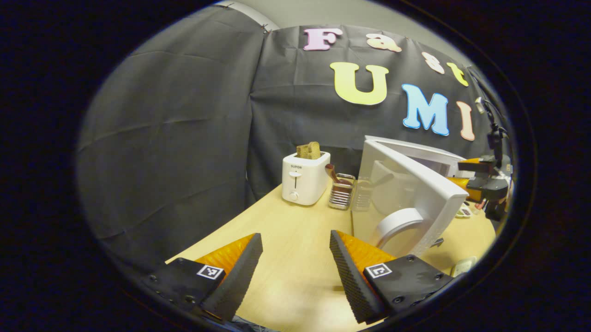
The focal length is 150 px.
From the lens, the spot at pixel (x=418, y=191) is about 0.110m away.
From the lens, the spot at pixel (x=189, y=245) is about 0.504m away.
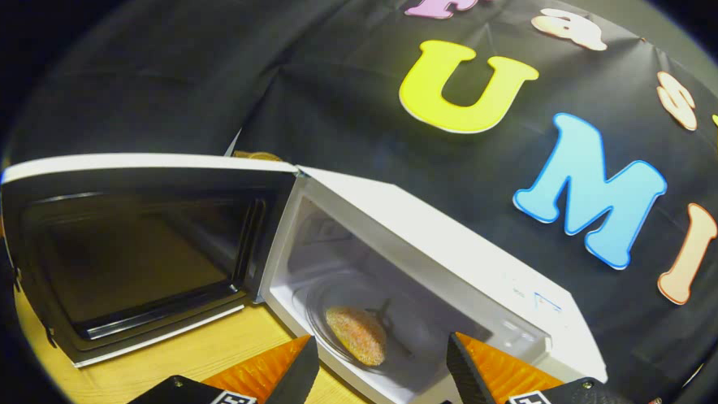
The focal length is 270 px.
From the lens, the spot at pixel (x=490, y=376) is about 0.076m away.
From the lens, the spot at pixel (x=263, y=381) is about 0.080m away.
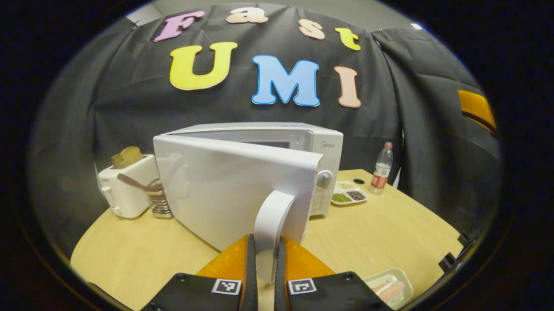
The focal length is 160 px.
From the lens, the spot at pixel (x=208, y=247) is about 0.282m away.
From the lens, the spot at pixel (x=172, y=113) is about 0.623m away.
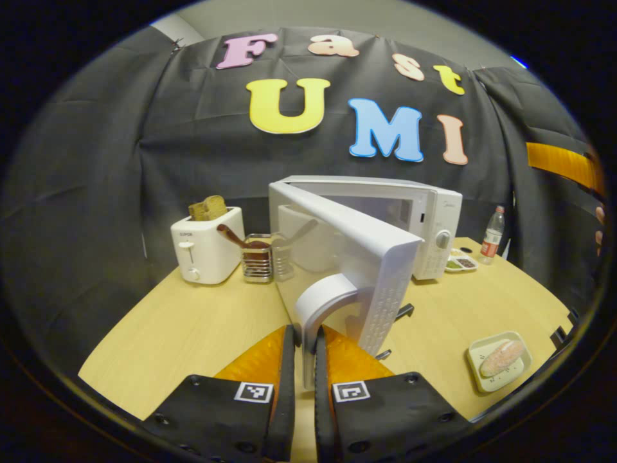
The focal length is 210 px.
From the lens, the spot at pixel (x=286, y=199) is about 0.260m away.
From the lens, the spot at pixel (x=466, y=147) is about 0.776m away.
